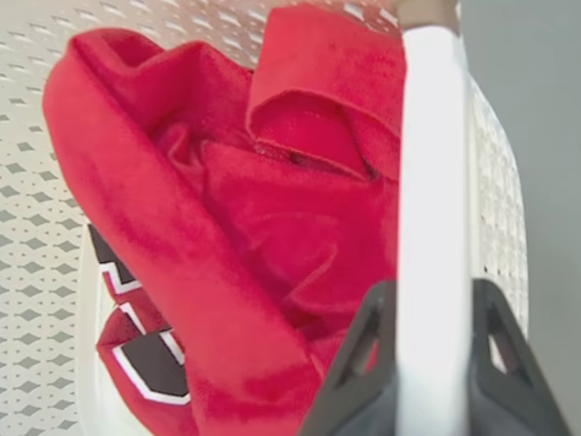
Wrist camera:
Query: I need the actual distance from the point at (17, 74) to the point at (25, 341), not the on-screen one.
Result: 13.1 cm
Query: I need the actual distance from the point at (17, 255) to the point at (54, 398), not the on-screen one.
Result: 7.4 cm
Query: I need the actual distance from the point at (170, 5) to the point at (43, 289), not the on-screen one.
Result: 17.8 cm
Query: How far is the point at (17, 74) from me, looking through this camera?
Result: 27.8 cm
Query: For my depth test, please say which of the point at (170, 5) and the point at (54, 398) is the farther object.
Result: the point at (54, 398)
